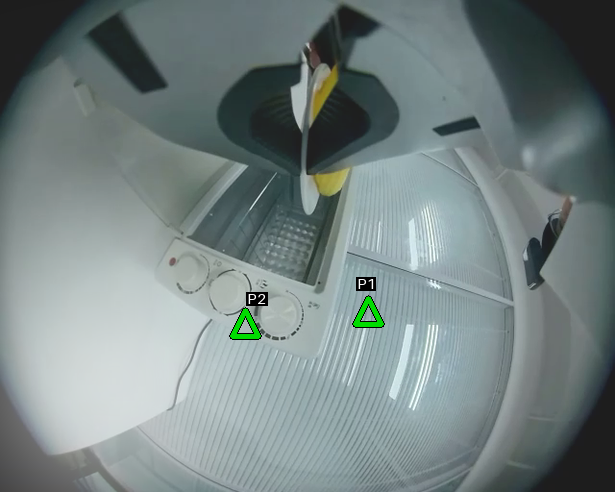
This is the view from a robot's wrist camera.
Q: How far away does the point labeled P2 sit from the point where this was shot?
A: about 5.4 inches
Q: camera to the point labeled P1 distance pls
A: about 16.3 inches
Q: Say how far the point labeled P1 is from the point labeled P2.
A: about 15.8 inches
